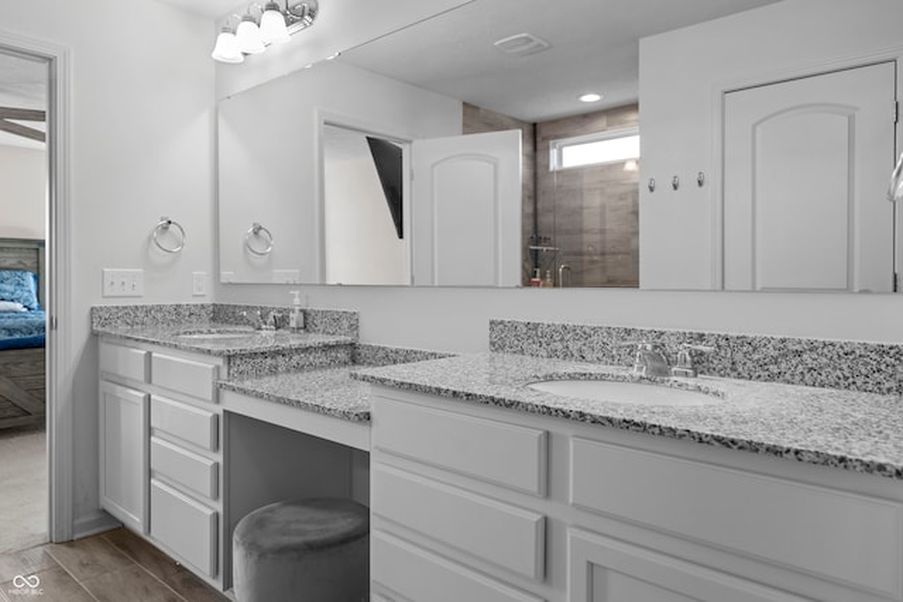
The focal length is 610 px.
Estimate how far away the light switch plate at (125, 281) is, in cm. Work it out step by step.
Edges: (102, 282), (143, 282)
Actual span ≈ 18.2 cm
Span in the image = 143 - 102 = 41 px
Distance = focal length · actual span / span in the image = 610 · 18.2 / 41 = 270.8 cm
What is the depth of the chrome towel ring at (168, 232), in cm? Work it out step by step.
Edges: (167, 217), (167, 253)
Actual span ≈ 16.8 cm
Span in the image = 253 - 217 = 36 px
Distance = focal length · actual span / span in the image = 610 · 16.8 / 36 = 284.7 cm
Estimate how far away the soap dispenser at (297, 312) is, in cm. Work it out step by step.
Edges: (296, 290), (296, 330)
Actual span ≈ 16.6 cm
Span in the image = 330 - 290 = 40 px
Distance = focal length · actual span / span in the image = 610 · 16.6 / 40 = 253.2 cm
